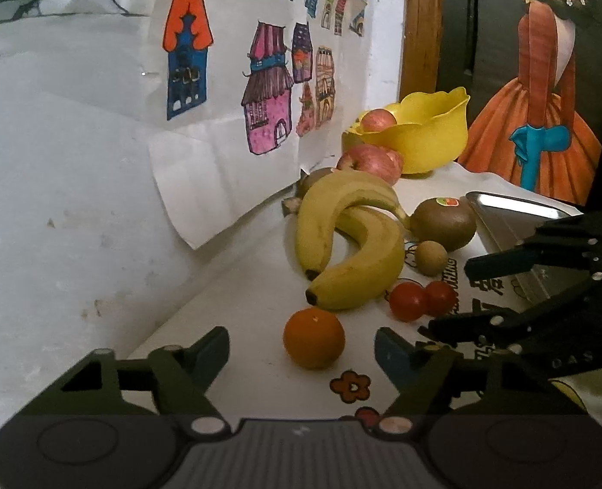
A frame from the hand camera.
camera range to the spot at (227, 197) = 21.0cm
the spot at (514, 249) depth from viewpoint = 18.2cm
the spot at (218, 337) z-depth = 12.3cm
